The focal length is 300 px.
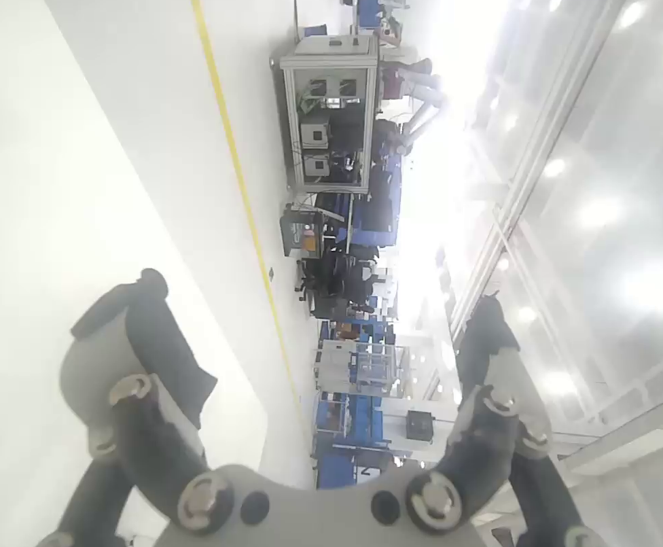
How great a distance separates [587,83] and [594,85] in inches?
6.64

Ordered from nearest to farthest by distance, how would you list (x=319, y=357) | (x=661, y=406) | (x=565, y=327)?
(x=661, y=406), (x=565, y=327), (x=319, y=357)

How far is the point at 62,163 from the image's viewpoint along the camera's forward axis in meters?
0.26

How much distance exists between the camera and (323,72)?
275.5 centimetres

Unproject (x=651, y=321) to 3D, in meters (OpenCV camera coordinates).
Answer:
(3.920, 0.604, 3.714)

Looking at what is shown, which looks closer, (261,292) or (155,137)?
(155,137)

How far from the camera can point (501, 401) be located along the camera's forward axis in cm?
8.0

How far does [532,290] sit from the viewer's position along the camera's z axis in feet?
18.05

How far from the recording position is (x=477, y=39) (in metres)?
6.00

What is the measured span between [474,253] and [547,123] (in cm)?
251.8

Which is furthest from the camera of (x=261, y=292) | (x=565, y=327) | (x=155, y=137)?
(x=565, y=327)

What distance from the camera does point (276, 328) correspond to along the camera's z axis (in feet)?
10.53

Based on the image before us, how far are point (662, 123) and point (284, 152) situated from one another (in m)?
4.66

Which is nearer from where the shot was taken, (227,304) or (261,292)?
(227,304)

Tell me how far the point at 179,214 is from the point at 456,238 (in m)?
6.16

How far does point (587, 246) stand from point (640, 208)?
81.6cm

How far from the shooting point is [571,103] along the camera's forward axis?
531.3cm

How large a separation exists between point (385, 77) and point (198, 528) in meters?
3.62

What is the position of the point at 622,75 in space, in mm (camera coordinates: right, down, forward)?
(4136, -2786, 4540)

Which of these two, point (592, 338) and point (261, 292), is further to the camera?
point (592, 338)

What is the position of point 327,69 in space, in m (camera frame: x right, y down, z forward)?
(-0.034, -1.740, 2.736)

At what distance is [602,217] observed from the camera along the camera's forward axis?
4.52 metres

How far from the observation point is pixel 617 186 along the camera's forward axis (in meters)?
4.36
